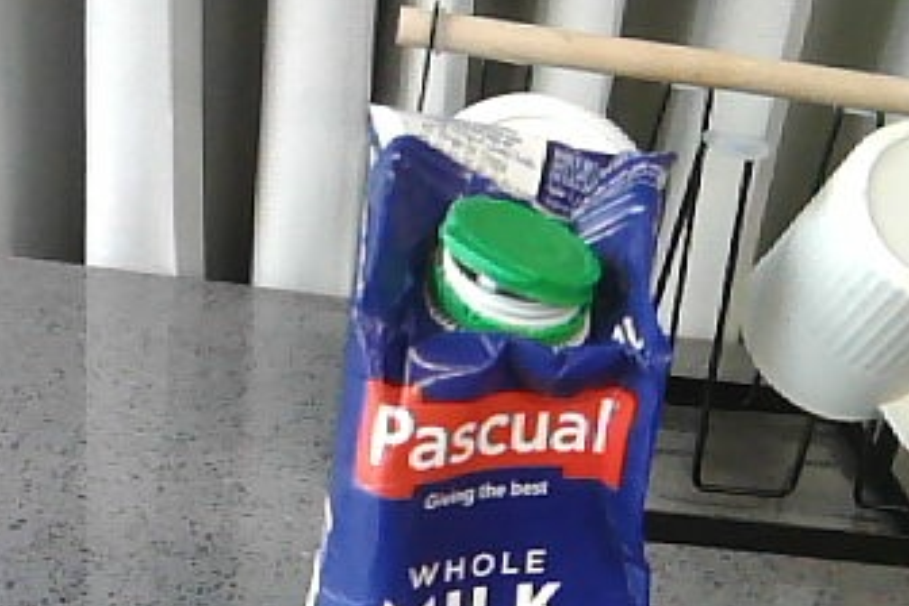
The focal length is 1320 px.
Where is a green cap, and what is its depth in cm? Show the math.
Position in the image: (520, 247)
Edge pixels: (447, 213), (594, 287)
Size in pixels = sqrt((594 - 447)**2 + (287 - 213)**2) = 165 px
Real size ~ 3.0 cm
Depth = focal length * real size / size in pixels = 1320 * 3.0 / 165 = 24.0 cm
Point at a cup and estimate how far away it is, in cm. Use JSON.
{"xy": [904, 261], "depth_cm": 44.3}
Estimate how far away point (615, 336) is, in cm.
23.7
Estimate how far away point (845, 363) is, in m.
0.487
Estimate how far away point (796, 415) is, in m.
0.634
